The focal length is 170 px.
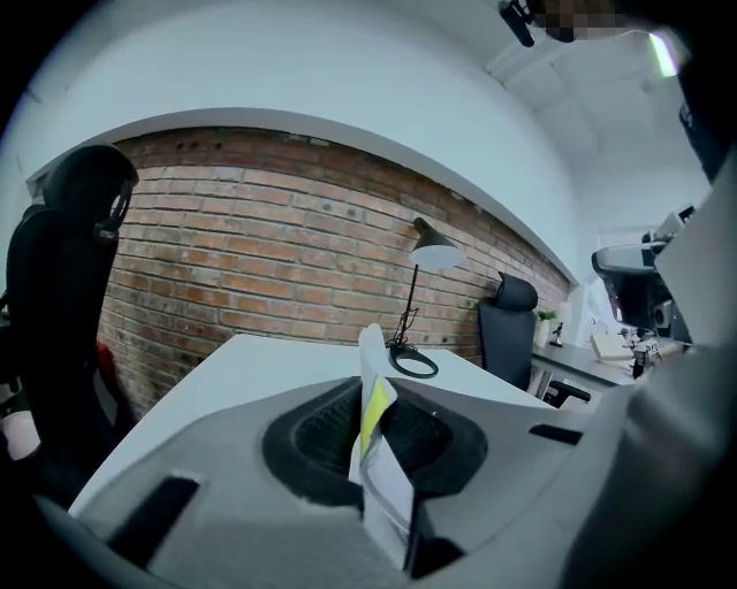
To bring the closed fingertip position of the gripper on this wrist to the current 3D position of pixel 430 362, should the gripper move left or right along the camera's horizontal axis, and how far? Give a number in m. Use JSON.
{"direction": "right", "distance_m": 0.193}

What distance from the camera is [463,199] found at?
0.70 m

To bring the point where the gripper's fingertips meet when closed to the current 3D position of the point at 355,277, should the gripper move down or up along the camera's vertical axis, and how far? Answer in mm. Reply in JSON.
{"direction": "up", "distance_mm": 111}

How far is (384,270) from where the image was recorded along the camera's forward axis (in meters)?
0.62

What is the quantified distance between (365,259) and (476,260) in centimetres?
56.1

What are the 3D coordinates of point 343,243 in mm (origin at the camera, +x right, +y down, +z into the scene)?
(-80, -173, 566)

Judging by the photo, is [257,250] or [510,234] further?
[510,234]

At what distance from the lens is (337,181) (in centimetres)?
53.5

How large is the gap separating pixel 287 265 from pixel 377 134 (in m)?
0.50

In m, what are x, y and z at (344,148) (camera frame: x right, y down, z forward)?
(-0.084, -0.535, 0.525)

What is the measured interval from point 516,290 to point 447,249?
0.64 metres

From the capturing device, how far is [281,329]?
53.3 cm

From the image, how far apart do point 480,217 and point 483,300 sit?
425 mm

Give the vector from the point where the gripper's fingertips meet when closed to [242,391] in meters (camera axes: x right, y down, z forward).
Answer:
(-0.237, 0.125, 0.143)

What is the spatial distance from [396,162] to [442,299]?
59.8cm

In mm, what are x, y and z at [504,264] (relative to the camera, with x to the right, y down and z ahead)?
(786, -176, 839)

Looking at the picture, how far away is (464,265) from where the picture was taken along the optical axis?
2.417ft

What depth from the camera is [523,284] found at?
2.399ft

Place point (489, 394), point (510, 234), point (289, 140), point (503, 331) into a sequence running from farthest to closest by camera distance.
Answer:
point (510, 234)
point (503, 331)
point (289, 140)
point (489, 394)

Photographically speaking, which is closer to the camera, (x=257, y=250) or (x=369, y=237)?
(x=257, y=250)

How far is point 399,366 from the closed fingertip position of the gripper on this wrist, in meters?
0.40

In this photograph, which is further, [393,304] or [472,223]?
[472,223]

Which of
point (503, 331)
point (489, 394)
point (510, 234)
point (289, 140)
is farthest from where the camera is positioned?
point (510, 234)

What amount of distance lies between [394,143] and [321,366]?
27.62 inches

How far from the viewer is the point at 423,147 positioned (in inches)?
18.51

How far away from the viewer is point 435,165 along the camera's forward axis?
0.51 metres

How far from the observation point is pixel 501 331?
69.7 cm
